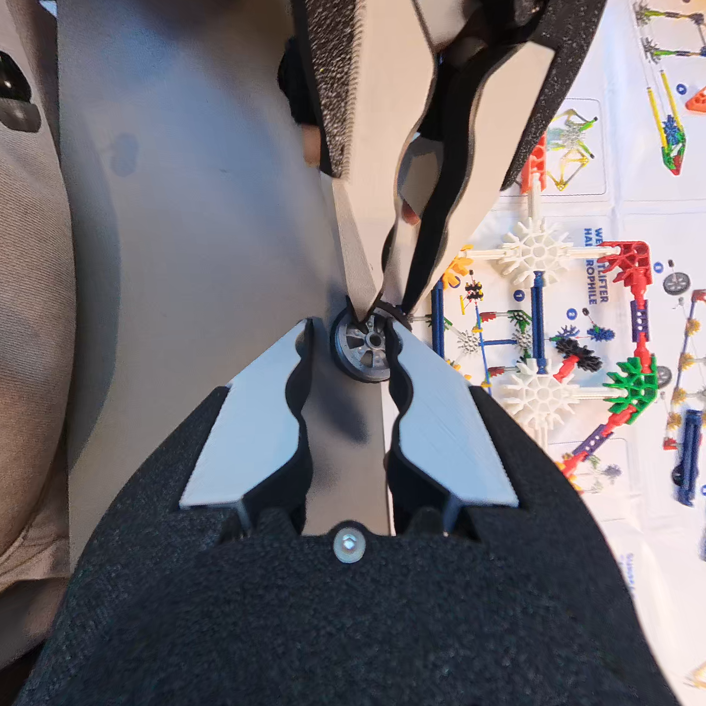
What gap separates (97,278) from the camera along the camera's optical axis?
0.148 meters

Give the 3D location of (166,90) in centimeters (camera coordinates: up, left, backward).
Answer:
(13.5, 9.6, -15.2)

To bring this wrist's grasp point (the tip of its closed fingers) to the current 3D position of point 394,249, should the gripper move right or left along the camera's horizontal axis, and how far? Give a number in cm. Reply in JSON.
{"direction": "right", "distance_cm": 2.3}

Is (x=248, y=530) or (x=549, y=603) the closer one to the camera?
(x=549, y=603)

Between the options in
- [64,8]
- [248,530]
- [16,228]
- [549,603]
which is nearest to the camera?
[549,603]

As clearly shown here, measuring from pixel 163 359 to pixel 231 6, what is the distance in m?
0.188

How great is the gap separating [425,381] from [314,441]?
0.274ft

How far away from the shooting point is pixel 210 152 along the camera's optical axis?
0.154 m

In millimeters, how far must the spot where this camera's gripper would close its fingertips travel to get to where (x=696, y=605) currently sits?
256

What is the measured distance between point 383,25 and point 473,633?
0.127 meters

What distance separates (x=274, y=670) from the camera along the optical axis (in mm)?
39

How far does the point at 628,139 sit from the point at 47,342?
0.312 m

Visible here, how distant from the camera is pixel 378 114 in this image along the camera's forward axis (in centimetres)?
8.6

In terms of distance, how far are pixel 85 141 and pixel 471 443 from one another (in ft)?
0.725

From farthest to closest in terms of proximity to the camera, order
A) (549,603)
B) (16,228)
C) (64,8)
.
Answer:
(64,8)
(16,228)
(549,603)

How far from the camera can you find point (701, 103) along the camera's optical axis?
0.174 metres

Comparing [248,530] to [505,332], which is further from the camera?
[505,332]

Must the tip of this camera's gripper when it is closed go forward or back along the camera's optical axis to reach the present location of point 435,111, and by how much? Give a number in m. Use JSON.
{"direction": "back", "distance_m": 0.039}

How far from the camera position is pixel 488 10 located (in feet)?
0.293

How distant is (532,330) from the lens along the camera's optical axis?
15.9cm

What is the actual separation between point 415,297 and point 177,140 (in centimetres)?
14.6

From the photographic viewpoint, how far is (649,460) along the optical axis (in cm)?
17.2

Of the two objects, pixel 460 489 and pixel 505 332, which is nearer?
pixel 460 489

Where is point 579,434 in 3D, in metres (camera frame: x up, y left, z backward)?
(-0.046, -0.129, -0.169)

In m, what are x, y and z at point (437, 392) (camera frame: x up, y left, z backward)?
(-0.012, -0.026, -0.091)

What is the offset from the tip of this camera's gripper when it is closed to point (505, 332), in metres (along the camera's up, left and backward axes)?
(-0.003, -0.086, -0.014)

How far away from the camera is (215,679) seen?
38 mm
